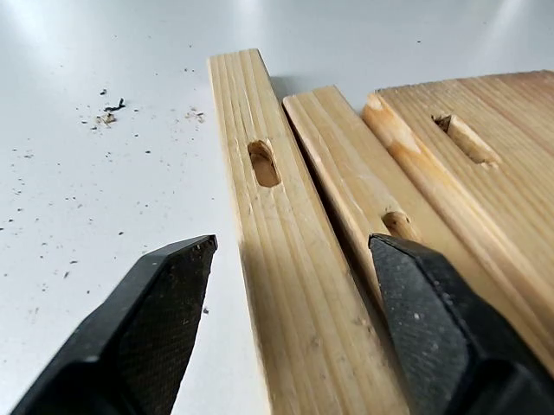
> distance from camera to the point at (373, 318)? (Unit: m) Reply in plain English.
The point at (373, 318) is at a depth of 0.091 m.
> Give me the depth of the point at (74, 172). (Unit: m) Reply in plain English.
From the lens, the point at (74, 172) is about 0.143 m away.
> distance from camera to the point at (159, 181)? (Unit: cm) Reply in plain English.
The depth of the point at (159, 181) is 14.1 cm.
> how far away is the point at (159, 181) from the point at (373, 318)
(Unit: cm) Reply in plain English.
The distance separating the point at (373, 318) and the point at (159, 181) is roughly 12.4 cm.
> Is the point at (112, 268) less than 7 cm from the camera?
no
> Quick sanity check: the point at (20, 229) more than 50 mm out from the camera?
yes
